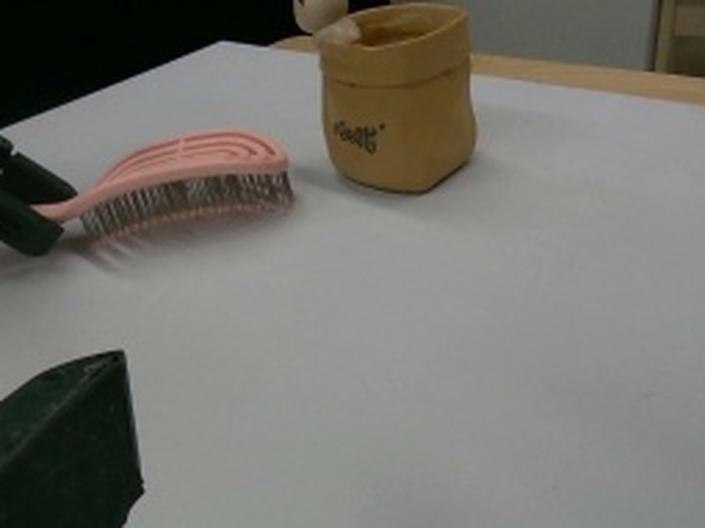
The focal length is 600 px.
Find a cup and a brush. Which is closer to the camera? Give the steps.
Cup: pixel (399, 103), depth ≈ 28.6 cm
Brush: pixel (189, 172), depth ≈ 31.5 cm
Compare the depths: 28.6 < 31.5
Answer: cup
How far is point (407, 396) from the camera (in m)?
0.210
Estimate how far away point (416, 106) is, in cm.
28.8
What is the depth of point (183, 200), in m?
0.336
